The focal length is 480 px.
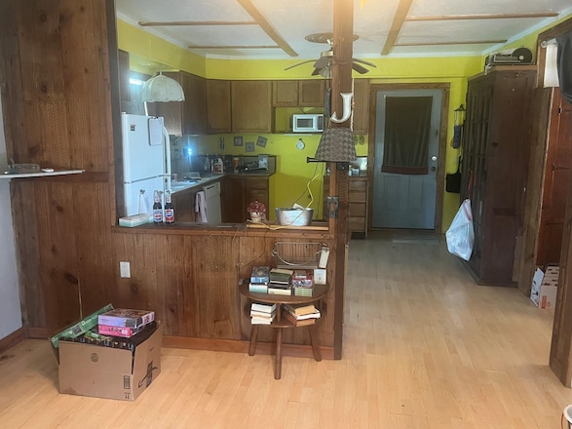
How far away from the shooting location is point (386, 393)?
2639 millimetres

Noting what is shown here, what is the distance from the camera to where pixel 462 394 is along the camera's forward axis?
2621 millimetres

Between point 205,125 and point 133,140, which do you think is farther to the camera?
point 205,125

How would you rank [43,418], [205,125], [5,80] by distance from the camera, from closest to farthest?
[43,418] < [5,80] < [205,125]

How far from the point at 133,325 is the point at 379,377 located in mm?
1454

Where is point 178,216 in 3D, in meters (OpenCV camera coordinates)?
(-0.99, 0.02, 4.40)

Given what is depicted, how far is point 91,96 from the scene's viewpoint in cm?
298

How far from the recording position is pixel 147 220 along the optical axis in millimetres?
3192

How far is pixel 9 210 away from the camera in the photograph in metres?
3.13

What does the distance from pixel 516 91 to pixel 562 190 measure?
3.11 ft

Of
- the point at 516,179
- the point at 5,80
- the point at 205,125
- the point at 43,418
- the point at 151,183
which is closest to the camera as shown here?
the point at 43,418

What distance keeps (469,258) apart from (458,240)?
211mm

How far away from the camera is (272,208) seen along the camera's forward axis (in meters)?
6.63

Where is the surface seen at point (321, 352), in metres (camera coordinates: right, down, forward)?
(0.22, 0.88, 3.02)

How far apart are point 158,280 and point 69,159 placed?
960mm

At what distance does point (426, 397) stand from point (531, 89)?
294cm

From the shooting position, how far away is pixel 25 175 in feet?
8.73

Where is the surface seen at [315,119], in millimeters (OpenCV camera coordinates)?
(380, -1230, 6184)

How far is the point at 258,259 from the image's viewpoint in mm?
2987

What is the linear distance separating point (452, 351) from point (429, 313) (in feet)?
2.18

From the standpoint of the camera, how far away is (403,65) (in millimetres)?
6110

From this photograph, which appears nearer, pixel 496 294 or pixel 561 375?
pixel 561 375

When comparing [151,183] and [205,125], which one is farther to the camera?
[205,125]
